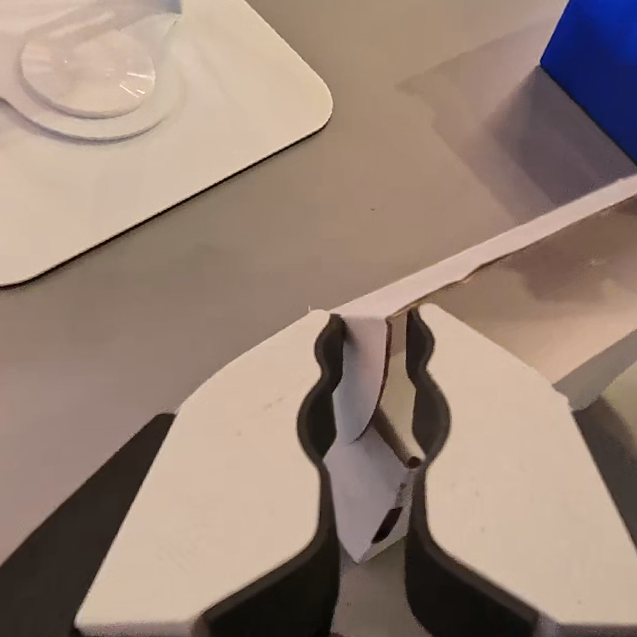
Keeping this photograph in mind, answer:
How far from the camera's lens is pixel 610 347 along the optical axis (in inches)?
6.70

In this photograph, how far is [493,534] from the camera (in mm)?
68

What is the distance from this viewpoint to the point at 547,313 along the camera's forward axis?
17.1cm

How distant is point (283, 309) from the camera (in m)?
0.283

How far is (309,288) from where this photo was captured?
29.1 centimetres

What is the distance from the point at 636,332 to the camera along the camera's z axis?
179mm

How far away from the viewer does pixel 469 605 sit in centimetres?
6.3

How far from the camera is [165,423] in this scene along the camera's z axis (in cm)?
9.4
